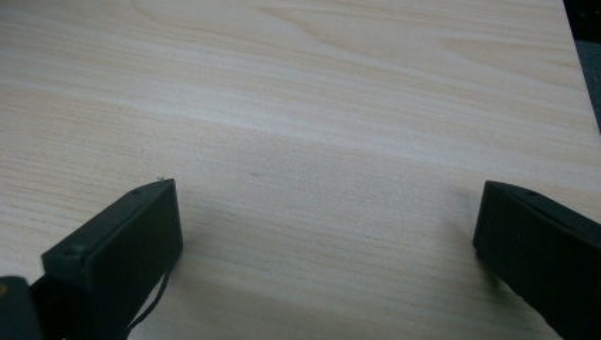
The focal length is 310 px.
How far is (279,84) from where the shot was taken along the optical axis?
0.428 ft

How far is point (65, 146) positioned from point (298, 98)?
3.59 inches

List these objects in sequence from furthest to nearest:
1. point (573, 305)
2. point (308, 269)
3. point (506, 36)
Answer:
point (506, 36)
point (308, 269)
point (573, 305)

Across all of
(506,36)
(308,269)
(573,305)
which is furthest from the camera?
(506,36)

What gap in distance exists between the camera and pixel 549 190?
10.9 centimetres

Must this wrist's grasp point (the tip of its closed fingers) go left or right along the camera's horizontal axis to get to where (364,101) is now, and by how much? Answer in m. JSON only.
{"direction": "right", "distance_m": 0.018}

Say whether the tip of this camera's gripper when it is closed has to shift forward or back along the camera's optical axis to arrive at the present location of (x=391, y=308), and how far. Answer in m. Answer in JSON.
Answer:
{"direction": "back", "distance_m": 0.021}

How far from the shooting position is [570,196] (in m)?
0.108

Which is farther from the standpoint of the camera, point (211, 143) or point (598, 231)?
point (211, 143)

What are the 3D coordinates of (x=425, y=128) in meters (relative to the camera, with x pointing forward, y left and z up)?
(0.121, -0.050, 0.016)

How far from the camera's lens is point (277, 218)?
104mm

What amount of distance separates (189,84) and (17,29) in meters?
0.092

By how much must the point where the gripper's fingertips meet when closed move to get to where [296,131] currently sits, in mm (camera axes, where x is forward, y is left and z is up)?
(7, 10, 22)

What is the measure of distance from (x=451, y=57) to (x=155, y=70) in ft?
0.432

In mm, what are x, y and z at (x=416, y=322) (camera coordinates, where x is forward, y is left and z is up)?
(90, -34, -45)

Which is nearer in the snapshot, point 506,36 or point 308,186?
point 308,186

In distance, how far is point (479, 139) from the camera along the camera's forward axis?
11.9 centimetres

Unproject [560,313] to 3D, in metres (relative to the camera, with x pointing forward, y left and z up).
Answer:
(0.064, -0.055, -0.030)

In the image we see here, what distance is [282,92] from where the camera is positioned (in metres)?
0.128

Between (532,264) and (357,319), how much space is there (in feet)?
0.155

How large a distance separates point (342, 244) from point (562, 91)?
0.117 metres

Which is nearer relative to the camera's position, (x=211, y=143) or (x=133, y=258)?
(x=133, y=258)

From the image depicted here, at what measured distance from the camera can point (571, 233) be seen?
0.201 ft

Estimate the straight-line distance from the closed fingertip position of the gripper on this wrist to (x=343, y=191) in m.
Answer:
0.008

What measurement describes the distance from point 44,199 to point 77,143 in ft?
0.075

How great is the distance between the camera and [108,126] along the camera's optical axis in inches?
4.74

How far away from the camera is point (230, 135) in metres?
0.119
